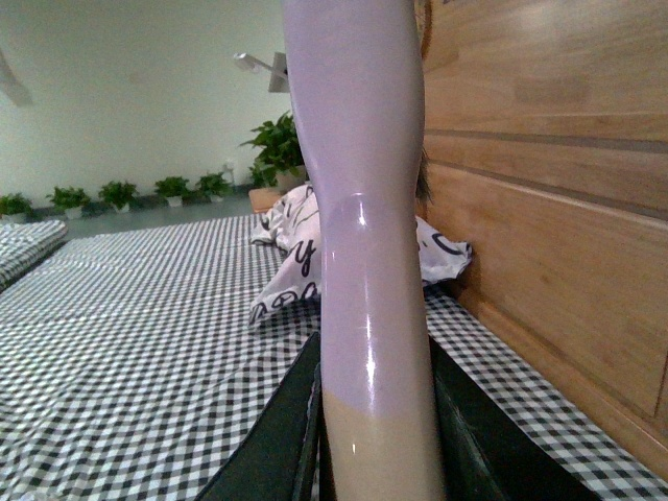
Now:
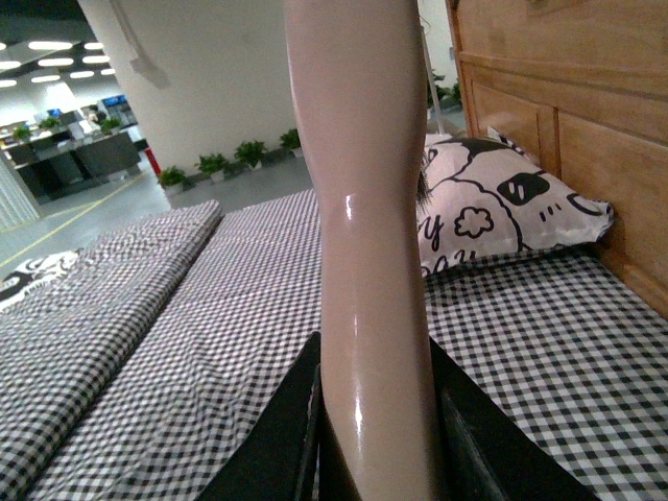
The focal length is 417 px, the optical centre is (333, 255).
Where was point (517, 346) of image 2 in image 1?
hidden
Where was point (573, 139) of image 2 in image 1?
[439, 185]
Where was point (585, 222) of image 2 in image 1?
[446, 260]
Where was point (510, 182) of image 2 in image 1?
hidden
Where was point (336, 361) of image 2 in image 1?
moved
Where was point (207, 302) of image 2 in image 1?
[18, 325]
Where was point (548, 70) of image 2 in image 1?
hidden
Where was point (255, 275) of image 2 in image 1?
[93, 299]
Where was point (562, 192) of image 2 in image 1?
[428, 231]
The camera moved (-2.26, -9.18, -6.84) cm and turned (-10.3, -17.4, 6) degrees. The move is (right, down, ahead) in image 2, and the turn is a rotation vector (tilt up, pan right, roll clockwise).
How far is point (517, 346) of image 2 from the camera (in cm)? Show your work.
Match in image 1: hidden, so can't triangulate
Depth ~ 62.0 cm
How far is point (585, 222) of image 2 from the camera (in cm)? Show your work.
Match in image 1: (446, 260)
Lens distortion: small
Corrected for the turn = (446, 260) rotated by (10.3, 17.4, -6) degrees = (599, 158)
Parallax in y = 158 - 222 = -64 px
Pixels from centre = 158 - 255 = -97 px
Depth = (focal length * move down - pixels from centre * move ahead) / parallax = (417 * (-9.18) - (-97) * (-6.84)) / (-64) = (-3828.06 - 663.48) / (-64) = -4491.54 / (-64) = 70.2 cm
